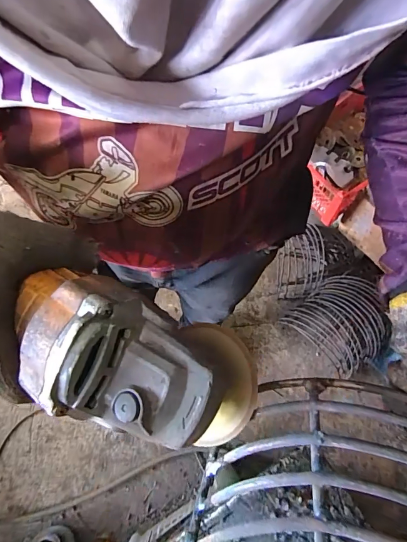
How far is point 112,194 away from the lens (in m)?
0.239

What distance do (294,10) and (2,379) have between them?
0.716 ft

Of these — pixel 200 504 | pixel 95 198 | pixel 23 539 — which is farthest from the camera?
pixel 23 539

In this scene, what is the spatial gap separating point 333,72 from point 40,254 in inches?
6.94

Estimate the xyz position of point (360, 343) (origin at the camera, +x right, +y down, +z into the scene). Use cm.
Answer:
(45.2, 20.9, 104.6)

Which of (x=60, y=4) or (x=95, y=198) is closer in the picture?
(x=60, y=4)

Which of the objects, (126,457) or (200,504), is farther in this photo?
(126,457)

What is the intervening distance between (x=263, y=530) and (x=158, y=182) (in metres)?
0.194

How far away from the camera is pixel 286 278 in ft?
3.910

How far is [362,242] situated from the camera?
1.151 meters

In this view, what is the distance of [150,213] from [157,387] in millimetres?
126

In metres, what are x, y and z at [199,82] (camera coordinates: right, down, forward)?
(-0.002, -0.091, 0.178)

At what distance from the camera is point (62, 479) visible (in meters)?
0.994

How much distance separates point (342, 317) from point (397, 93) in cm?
89.4

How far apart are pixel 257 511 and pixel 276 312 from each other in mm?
1002

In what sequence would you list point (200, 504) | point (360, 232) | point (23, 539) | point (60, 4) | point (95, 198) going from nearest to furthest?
point (60, 4) → point (200, 504) → point (95, 198) → point (23, 539) → point (360, 232)

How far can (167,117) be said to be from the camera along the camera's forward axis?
0.552 feet

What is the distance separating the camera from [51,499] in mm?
970

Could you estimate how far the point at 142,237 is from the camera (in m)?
0.279

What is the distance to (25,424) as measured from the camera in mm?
1051

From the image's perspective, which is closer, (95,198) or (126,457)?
(95,198)

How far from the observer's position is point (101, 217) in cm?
25.9

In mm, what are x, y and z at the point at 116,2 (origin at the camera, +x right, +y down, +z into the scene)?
(-30, -94, 129)
